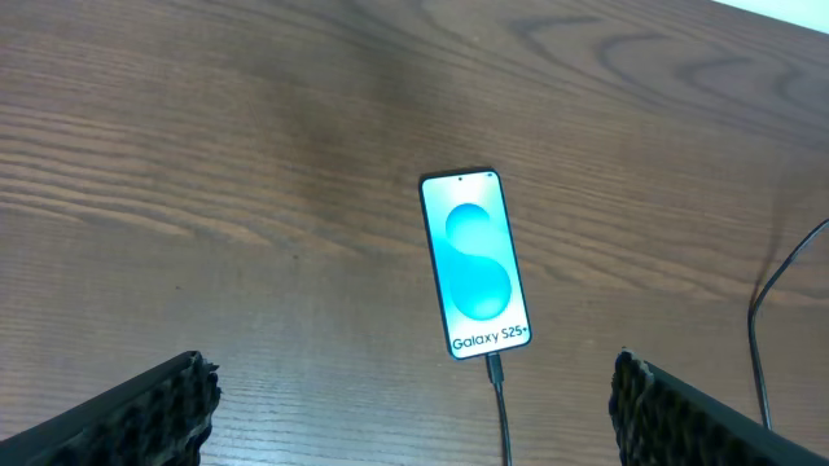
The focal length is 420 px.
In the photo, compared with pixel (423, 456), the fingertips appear higher.
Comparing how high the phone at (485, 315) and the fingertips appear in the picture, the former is higher.
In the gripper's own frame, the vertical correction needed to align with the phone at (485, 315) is 148 mm down.
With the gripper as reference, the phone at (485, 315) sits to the right.
